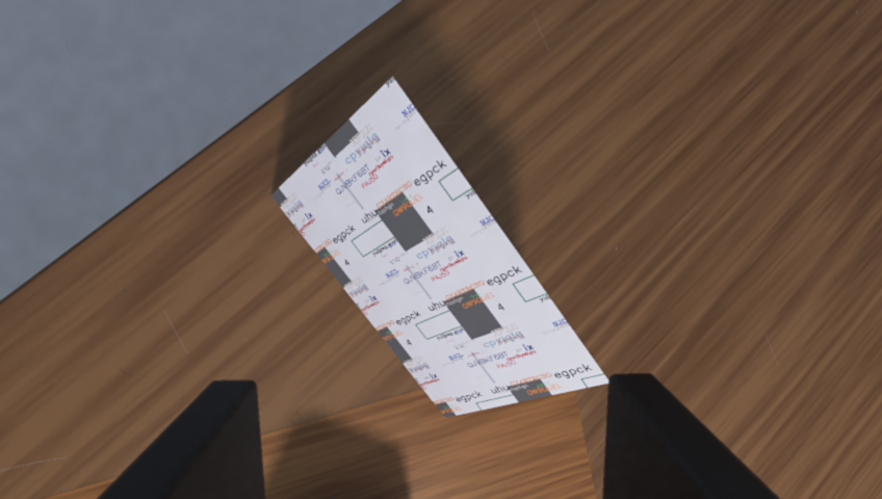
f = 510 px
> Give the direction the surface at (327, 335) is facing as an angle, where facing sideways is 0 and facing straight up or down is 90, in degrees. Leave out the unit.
90
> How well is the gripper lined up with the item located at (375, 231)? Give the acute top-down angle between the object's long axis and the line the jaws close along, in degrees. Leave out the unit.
53
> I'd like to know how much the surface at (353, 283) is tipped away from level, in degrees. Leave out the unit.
54
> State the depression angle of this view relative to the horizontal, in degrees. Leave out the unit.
75
